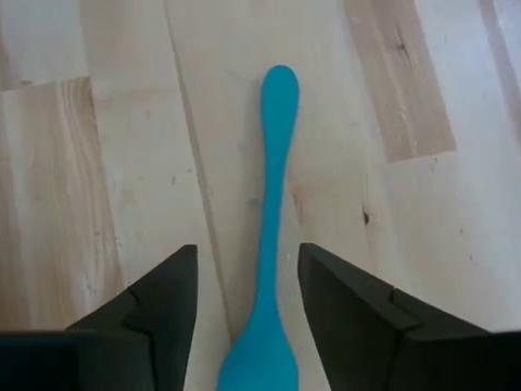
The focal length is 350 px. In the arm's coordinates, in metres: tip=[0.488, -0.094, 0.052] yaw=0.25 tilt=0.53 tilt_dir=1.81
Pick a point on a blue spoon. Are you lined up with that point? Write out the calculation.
Blue spoon: at (274, 185)
Where the gripper would land: (243, 262)
Offset right in the picture ≈ 0.014 m
Offset up in the picture ≈ 0.036 m
Picture right, in the arm's axes = (cos(yaw), sin(yaw)) = (cos(0.25), sin(0.25)) = (0.969, 0.247)
Picture up, in the arm's axes = (-sin(yaw), cos(yaw)) = (-0.247, 0.969)
Move = offset right × picture right + offset up × picture up = 0.014 × (0.969, 0.247) + 0.036 × (-0.247, 0.969) = (0.005, 0.038) m
New position = tip + move = (0.488, -0.094) + (0.005, 0.038) = (0.493, -0.056) m
Length of the move = √(0.005² + 0.038²) = 0.038 m
Lined up (within 0.02 m)? 0.038 ≥ 0.02, so no
